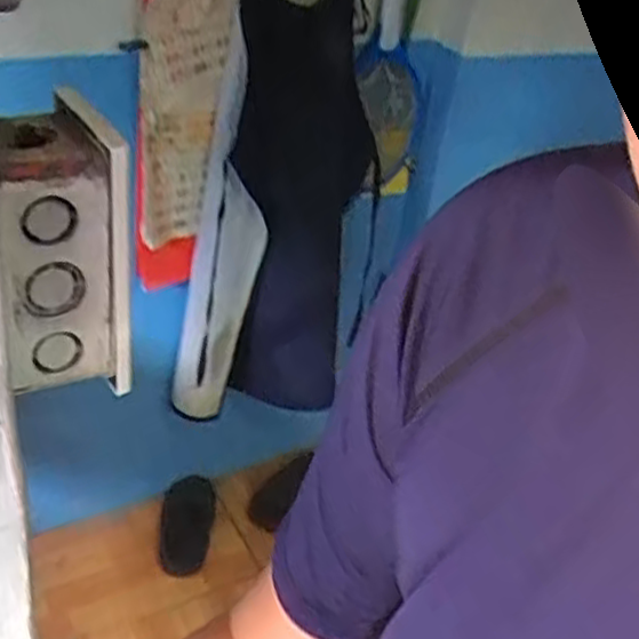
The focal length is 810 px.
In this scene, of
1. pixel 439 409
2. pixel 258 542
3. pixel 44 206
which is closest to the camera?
pixel 439 409

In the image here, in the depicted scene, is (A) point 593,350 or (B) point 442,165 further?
(B) point 442,165

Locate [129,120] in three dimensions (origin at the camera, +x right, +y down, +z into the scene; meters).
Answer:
(-0.286, -0.300, 1.211)

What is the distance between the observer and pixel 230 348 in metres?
1.572

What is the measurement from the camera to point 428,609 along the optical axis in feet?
0.808

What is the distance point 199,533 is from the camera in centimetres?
181.4

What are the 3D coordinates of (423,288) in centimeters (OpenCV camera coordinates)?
(3.5, -1.0, 27.5)

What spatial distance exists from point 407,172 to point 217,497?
844mm

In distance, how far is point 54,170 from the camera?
0.292m

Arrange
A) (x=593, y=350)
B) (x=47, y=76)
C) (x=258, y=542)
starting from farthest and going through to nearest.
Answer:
(x=258, y=542), (x=47, y=76), (x=593, y=350)

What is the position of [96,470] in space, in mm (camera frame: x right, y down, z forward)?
(-442, 299, 1586)

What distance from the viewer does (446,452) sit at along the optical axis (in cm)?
25.3

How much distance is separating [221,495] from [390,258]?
0.674m

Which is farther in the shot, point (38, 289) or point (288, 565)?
point (288, 565)

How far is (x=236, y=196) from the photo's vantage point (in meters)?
1.396

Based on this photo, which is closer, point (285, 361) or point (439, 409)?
point (439, 409)

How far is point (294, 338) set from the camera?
1603 mm

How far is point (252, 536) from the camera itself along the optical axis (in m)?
1.708

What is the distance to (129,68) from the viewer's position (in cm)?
119.1

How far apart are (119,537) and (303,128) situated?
970 mm

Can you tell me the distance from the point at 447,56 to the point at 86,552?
4.049 feet

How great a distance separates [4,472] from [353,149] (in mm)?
1259

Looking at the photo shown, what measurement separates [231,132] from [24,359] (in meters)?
1.062
